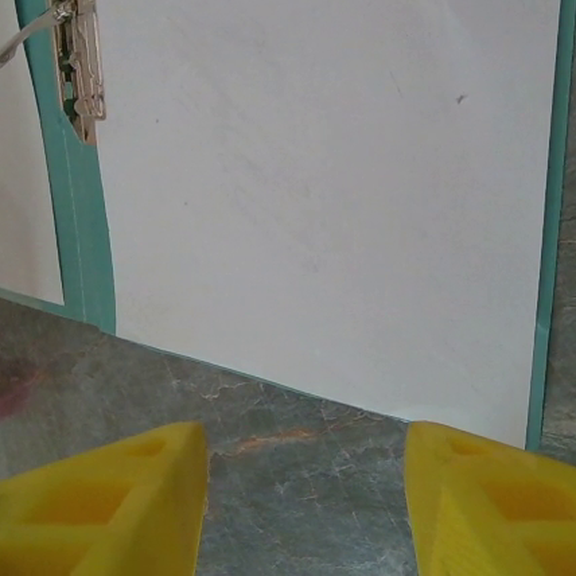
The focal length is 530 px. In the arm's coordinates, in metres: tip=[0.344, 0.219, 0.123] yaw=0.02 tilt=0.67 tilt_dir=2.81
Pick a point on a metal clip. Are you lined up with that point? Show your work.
Metal clip: at (77, 45)
Going straight down, the gripper lands at: (491, 296)
Gap right in the image ≈ -0.209 m
Gap up in the image ≈ 0.094 m
Image right, in the arm's axes = (cos(yaw), sin(yaw)) = (cos(0.02), sin(0.02)) = (1.000, 0.020)
Image up, in the arm's axes = (-sin(yaw), cos(yaw)) = (-0.020, 1.000)
Move = gap right * image right + gap up * image up = -0.209 * (1.000, 0.020) + 0.094 * (-0.020, 1.000) = (-0.211, 0.090) m
Goal = tip + move = (0.344, 0.219) + (-0.211, 0.090) = (0.133, 0.309) m
Length of the move = sqrt((-0.211)^2 + 0.090^2) = 0.229 m
Lined up (within 0.02 m)? 0.229 >= 0.02, so no
